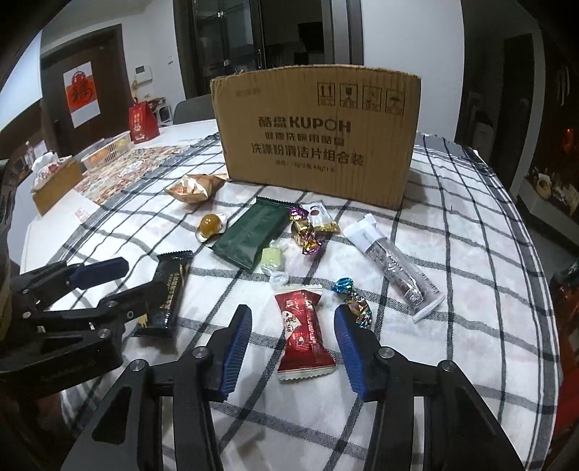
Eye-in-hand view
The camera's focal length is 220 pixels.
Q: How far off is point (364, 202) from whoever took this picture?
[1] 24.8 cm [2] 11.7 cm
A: [1]
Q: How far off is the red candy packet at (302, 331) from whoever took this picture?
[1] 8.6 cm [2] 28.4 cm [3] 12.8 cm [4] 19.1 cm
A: [3]
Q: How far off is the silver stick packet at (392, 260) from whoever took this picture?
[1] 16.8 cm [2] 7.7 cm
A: [1]
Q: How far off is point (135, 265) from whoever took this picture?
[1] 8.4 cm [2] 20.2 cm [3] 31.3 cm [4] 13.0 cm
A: [2]
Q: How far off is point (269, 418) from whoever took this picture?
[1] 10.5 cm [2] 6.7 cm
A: [1]
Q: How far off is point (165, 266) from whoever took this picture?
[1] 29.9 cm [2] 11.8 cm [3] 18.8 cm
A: [3]
